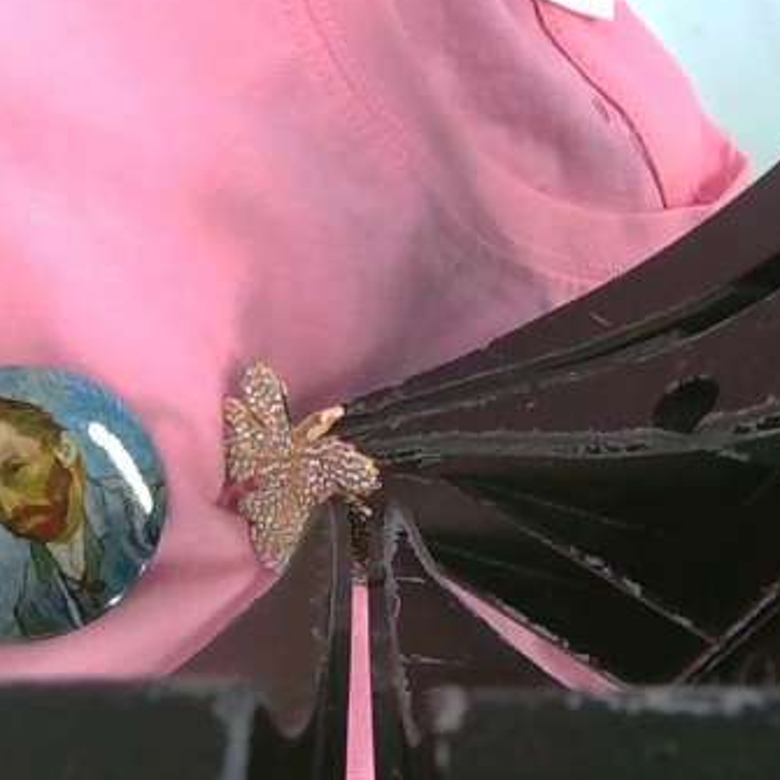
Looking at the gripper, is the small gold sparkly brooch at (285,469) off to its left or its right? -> Left.
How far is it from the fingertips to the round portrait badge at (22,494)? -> The gap is 5.5 centimeters.
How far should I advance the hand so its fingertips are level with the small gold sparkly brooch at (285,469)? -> 1.5 centimeters or so.
